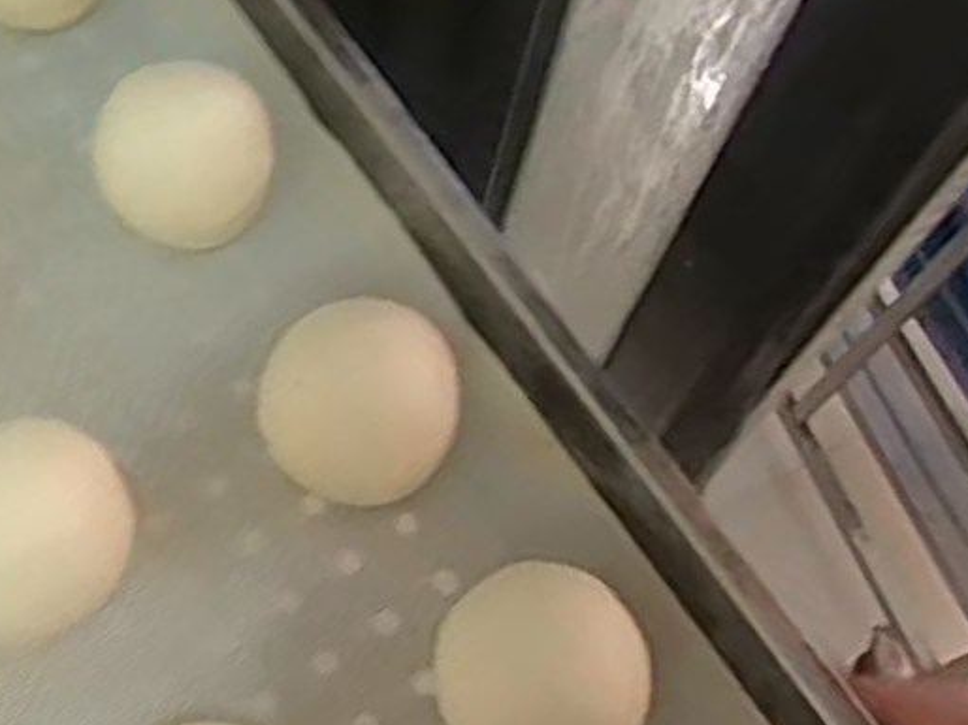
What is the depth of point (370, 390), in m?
0.405
